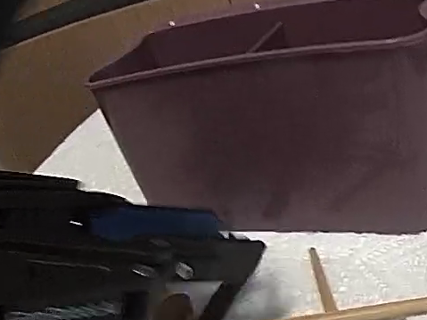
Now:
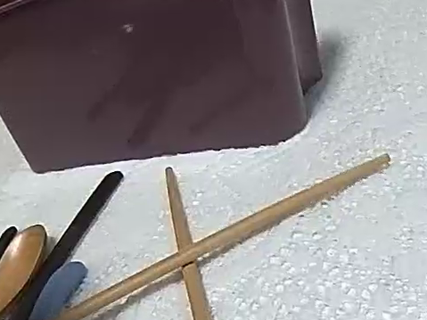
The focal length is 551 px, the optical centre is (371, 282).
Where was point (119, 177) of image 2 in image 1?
[260, 249]
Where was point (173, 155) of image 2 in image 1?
[313, 233]
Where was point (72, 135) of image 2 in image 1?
[205, 199]
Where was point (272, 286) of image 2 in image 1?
out of view
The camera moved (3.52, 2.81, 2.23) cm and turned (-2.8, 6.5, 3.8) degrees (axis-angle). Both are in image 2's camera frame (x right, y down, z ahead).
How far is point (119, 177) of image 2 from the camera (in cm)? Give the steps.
Same point in image 1: (260, 249)
Lens distortion: too large to triangulate
Depth ≈ 25.8 cm
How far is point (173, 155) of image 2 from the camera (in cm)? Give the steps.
Same point in image 1: (313, 233)
Lens distortion: too large to triangulate
Depth ≈ 26.7 cm
